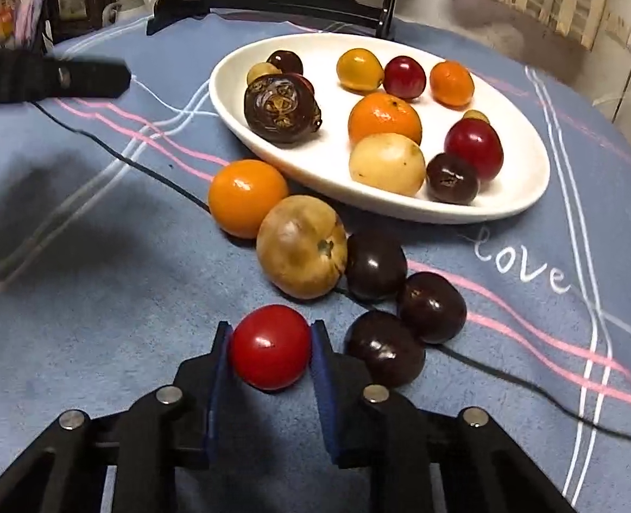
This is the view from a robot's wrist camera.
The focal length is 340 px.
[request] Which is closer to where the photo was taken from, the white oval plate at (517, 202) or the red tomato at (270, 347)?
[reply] red tomato
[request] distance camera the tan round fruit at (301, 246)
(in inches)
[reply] 4.8
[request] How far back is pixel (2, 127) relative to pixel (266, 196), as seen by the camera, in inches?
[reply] 2.6
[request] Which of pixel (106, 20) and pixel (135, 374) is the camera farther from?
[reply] pixel (106, 20)
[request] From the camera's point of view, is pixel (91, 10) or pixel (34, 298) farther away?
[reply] pixel (91, 10)
